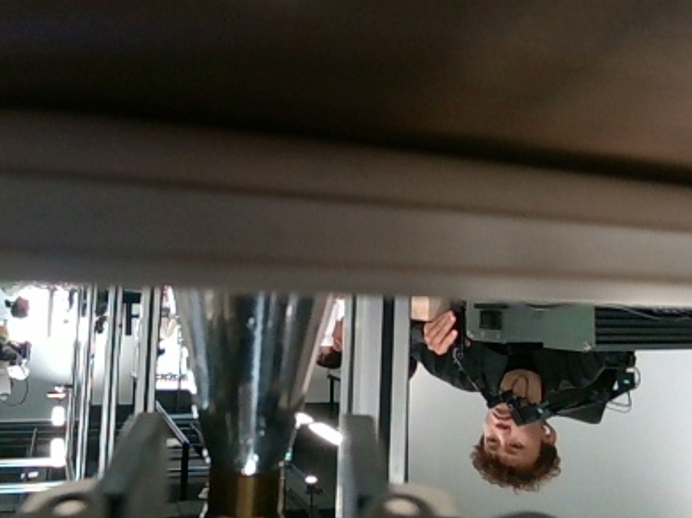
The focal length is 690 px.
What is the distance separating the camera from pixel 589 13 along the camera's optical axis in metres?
0.06

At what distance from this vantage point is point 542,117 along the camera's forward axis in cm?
7.0

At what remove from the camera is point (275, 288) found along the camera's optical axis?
5.4 centimetres

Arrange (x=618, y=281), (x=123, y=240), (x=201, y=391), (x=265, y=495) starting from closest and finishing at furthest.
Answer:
(x=123, y=240), (x=618, y=281), (x=201, y=391), (x=265, y=495)

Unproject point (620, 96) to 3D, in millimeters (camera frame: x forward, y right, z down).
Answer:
(70, 27, -16)

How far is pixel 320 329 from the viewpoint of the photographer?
92 mm

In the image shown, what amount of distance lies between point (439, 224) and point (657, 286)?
2.9 centimetres

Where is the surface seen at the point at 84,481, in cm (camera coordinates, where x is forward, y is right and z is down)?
(12.8, -4.9, 4.2)

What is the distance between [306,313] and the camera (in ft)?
0.27

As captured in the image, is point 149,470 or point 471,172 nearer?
point 471,172

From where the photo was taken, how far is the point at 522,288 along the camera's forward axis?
7.3cm

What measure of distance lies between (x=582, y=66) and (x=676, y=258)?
0.068 feet

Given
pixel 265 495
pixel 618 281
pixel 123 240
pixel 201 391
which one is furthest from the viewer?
pixel 265 495

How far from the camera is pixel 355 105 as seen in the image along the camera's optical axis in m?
0.06

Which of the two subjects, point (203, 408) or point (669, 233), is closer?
point (669, 233)

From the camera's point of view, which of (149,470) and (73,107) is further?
(149,470)

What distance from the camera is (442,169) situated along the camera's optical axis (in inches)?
2.39

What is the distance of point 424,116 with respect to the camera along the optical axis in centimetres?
6.5

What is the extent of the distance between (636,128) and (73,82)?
0.06 meters

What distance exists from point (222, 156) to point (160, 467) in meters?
0.12

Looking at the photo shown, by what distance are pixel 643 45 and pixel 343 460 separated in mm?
103

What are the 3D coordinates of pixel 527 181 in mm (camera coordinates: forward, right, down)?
(64, 16, -7)

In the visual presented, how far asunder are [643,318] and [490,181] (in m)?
0.47
